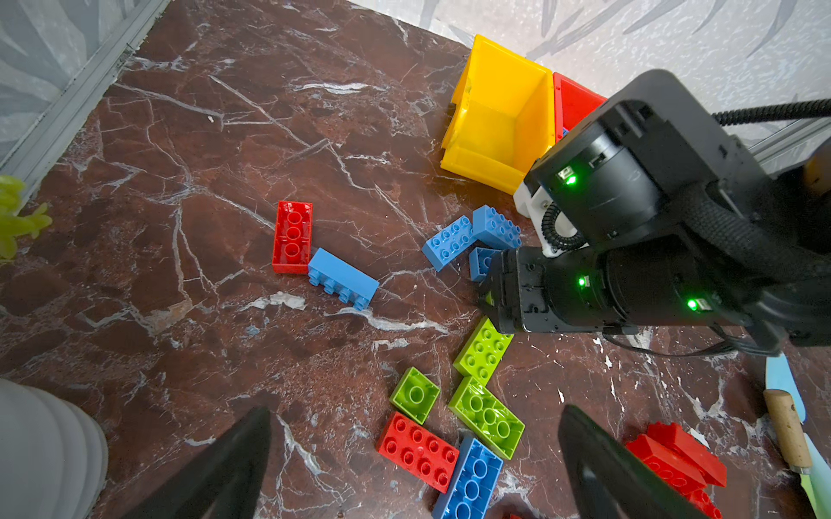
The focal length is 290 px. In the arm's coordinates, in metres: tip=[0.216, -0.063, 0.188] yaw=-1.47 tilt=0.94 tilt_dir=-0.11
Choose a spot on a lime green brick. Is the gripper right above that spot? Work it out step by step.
Lime green brick: pixel (477, 408)
Spot straight below the gripper: (351, 414)
Offset right in the picture ≈ 0.112 m
Offset up in the picture ≈ 0.004 m
Picture right, in the arm's axes = (cos(yaw), sin(yaw)) = (cos(-1.47), sin(-1.47)) = (0.101, -0.995)
Picture up, in the arm's axes = (-sin(yaw), cos(yaw)) = (0.995, 0.101)
Move = offset right × picture right + offset up × picture up = 0.112 × (0.101, -0.995) + 0.004 × (0.995, 0.101) = (0.015, -0.111) m
Goal = tip + move = (0.216, -0.063) + (0.015, -0.111) = (0.231, -0.174) m
Length of the move = √(0.015² + (-0.111)²) = 0.112 m
Lined up (within 0.02 m)? 0.112 ≥ 0.02, so no
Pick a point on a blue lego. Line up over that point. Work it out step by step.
Blue lego: pixel (342, 278)
Spot straight below the gripper: (351, 414)
Offset right in the picture ≈ -0.021 m
Offset up in the picture ≈ 0.105 m
Picture right, in the arm's axes = (cos(yaw), sin(yaw)) = (cos(-1.47), sin(-1.47)) = (0.101, -0.995)
Picture up, in the arm's axes = (-sin(yaw), cos(yaw)) = (0.995, 0.101)
Move = offset right × picture right + offset up × picture up = -0.021 × (0.101, -0.995) + 0.105 × (0.995, 0.101) = (0.102, 0.032) m
Goal = tip + move = (0.216, -0.063) + (0.102, 0.032) = (0.318, -0.031) m
Length of the move = √(0.102² + 0.032²) = 0.107 m
Lined up to begin with (within 0.02 m)? 0.107 ≥ 0.02, so no
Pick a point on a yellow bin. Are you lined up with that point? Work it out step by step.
Yellow bin: pixel (500, 130)
Spot straight below the gripper: (351, 414)
Offset right in the picture ≈ 0.195 m
Offset up in the picture ≈ 0.363 m
Picture right, in the arm's axes = (cos(yaw), sin(yaw)) = (cos(-1.47), sin(-1.47)) = (0.101, -0.995)
Picture up, in the arm's axes = (-sin(yaw), cos(yaw)) = (0.995, 0.101)
Move = offset right × picture right + offset up × picture up = 0.195 × (0.101, -0.995) + 0.363 × (0.995, 0.101) = (0.381, -0.157) m
Goal = tip + move = (0.216, -0.063) + (0.381, -0.157) = (0.597, -0.220) m
Length of the move = √(0.381² + (-0.157)²) = 0.412 m
Lined up (within 0.02 m)? 0.412 ≥ 0.02, so no
